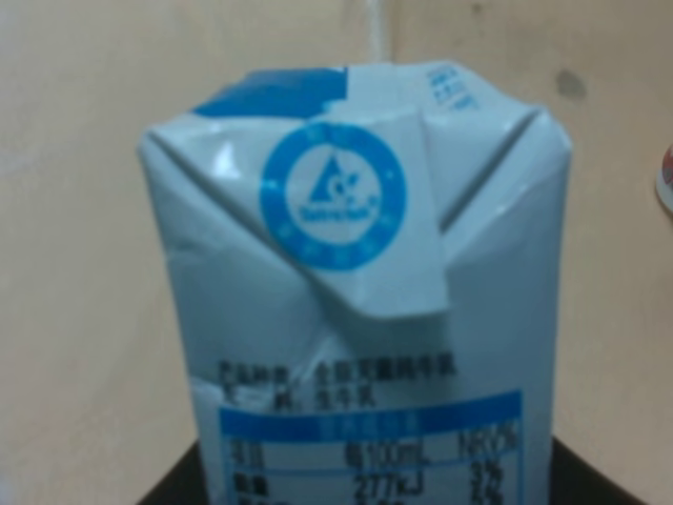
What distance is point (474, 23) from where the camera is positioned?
48.0cm

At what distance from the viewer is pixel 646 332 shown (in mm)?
374

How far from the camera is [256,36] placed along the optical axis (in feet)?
1.447

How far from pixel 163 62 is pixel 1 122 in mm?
107

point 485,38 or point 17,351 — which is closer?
point 17,351

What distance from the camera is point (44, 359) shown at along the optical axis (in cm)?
34.4

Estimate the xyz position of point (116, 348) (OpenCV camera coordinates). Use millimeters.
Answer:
(-121, 52, 352)

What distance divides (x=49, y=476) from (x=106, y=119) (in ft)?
0.707

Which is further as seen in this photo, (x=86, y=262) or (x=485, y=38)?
(x=485, y=38)

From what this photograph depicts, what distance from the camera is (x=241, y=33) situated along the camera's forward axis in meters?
0.441

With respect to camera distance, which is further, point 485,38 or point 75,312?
point 485,38

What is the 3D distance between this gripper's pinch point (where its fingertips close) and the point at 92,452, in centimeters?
24.6

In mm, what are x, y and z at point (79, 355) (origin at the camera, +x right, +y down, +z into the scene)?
(-140, 55, 349)

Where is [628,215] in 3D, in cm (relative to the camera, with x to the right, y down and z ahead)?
(18.3, -2.4, 40.7)

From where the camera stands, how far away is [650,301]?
0.383m

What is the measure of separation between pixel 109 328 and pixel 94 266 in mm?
40

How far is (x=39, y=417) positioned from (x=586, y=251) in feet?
1.060

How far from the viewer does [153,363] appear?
0.349m

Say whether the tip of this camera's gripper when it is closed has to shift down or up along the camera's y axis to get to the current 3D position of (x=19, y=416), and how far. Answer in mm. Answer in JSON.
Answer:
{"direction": "down", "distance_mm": 52}

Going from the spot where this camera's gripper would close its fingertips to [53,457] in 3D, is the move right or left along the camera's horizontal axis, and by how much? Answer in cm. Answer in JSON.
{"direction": "left", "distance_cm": 14.3}

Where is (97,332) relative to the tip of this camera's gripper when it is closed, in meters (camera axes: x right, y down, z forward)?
(-0.135, 0.014, 0.235)

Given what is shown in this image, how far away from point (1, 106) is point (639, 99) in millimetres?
425

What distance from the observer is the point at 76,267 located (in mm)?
370

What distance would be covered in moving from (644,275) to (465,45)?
20.5 centimetres

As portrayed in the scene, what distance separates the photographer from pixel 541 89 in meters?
0.452
